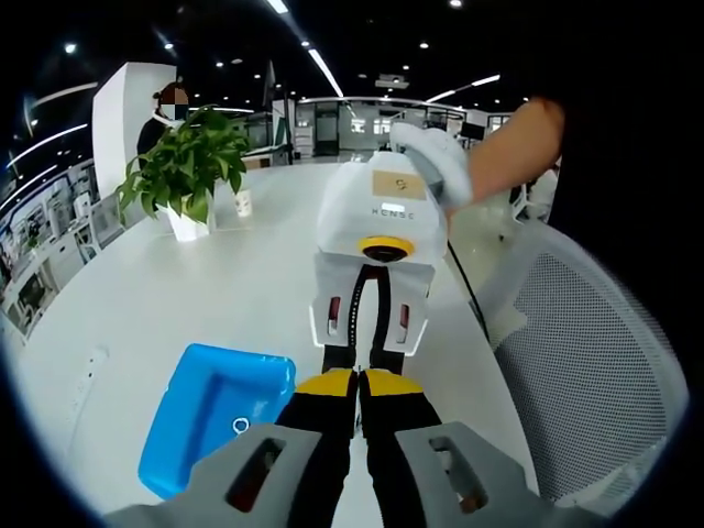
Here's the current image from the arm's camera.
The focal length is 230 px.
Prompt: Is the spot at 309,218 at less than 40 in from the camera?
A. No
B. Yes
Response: B

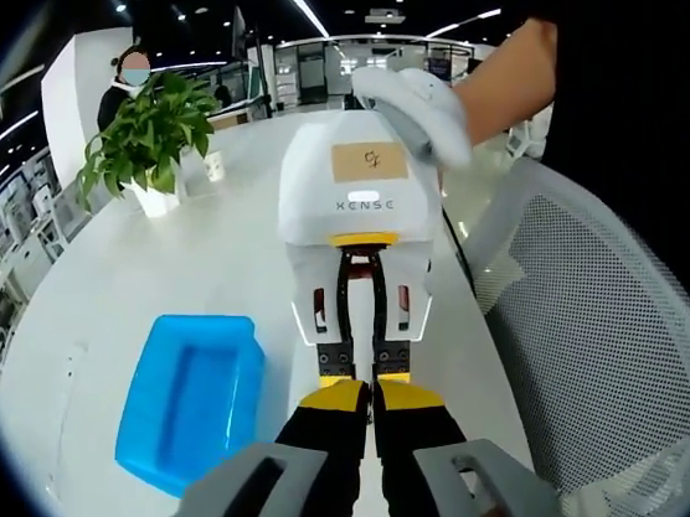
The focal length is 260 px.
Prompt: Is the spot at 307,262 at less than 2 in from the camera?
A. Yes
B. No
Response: B

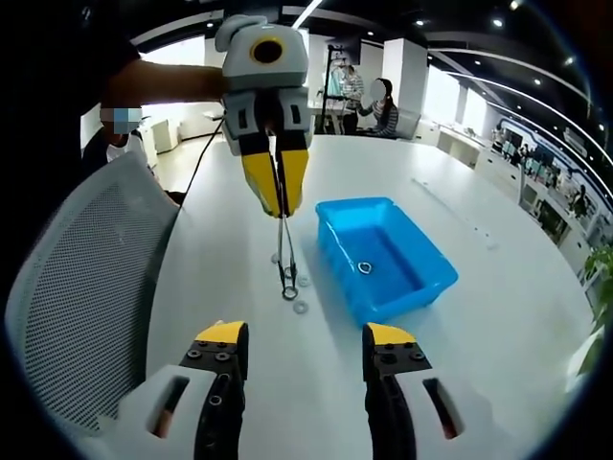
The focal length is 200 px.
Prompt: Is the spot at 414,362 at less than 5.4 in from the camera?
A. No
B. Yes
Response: B

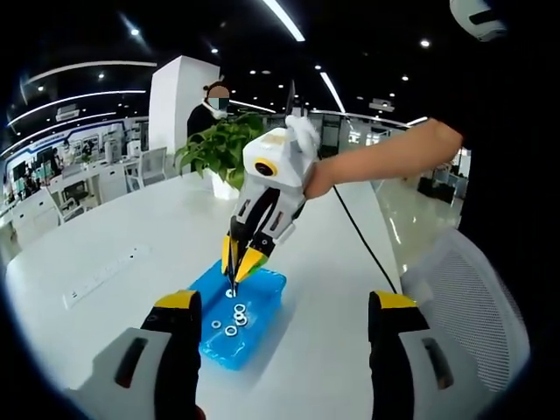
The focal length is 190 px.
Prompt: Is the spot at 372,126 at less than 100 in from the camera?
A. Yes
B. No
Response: B

